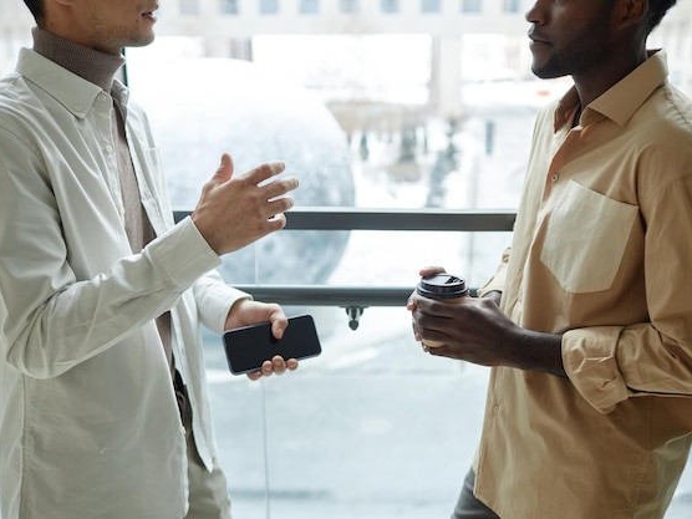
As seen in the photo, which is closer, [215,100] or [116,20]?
[116,20]

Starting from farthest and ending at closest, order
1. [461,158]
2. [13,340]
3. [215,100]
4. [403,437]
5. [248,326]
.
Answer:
[461,158]
[215,100]
[403,437]
[248,326]
[13,340]

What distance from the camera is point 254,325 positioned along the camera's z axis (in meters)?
1.62

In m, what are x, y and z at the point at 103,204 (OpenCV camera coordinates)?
(-0.46, -0.10, 1.39)

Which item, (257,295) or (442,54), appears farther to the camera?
(442,54)

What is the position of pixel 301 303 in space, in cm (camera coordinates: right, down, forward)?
(-13, 13, 214)

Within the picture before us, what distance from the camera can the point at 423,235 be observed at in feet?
7.51

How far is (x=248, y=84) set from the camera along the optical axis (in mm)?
2980

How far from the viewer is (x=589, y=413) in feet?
4.57

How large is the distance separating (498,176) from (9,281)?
3.24 m

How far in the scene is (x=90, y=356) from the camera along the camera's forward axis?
1293 millimetres

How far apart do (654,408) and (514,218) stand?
2.58 feet

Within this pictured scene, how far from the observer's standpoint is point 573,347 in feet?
4.33

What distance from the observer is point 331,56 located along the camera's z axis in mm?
3122

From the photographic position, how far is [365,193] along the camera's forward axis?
300 cm

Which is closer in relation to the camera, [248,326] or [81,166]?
[81,166]

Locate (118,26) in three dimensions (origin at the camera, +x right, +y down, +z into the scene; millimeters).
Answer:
(-442, -452, 1425)

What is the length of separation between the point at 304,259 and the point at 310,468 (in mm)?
747

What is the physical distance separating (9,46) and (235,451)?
175cm

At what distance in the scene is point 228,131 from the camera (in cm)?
291

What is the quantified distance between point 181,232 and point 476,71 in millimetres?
1974

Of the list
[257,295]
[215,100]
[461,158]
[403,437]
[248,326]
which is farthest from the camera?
[461,158]

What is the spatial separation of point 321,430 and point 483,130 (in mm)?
2002
